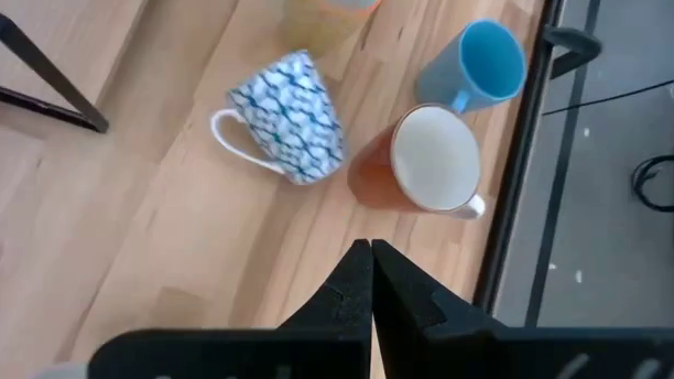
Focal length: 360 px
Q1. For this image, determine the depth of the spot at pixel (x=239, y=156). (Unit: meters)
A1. 0.368 meters

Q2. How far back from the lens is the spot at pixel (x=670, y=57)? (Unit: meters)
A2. 2.106 meters

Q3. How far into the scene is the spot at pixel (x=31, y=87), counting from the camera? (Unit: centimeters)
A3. 27.6 centimeters

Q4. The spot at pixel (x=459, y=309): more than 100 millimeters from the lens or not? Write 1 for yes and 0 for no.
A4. 0

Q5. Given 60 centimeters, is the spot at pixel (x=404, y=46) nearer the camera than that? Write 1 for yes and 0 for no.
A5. 1

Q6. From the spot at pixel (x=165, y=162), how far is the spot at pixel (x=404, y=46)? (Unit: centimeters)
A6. 31.3 centimeters

